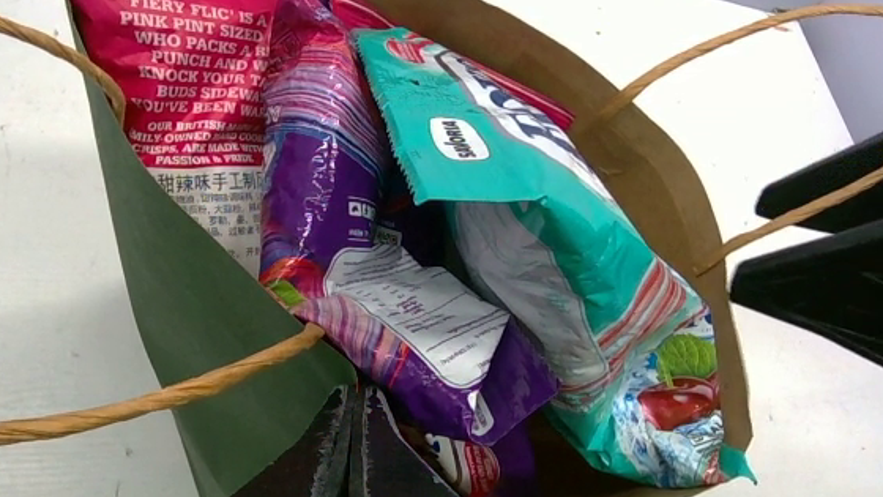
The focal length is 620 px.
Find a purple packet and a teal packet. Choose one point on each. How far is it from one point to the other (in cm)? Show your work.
Purple packet: at (406, 322), depth ≈ 14.2 cm
Teal packet: at (549, 248), depth ≈ 12.5 cm
Gap in the image plane ≈ 3.3 cm
Depth gap = 14.2 - 12.5 = 1.7 cm
Total distance = √(gap in the image plane² + depth gap²) = √(3.3² + 1.7²) = 3.7 cm
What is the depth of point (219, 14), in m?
0.173
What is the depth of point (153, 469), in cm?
35.9
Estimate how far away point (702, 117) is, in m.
0.681
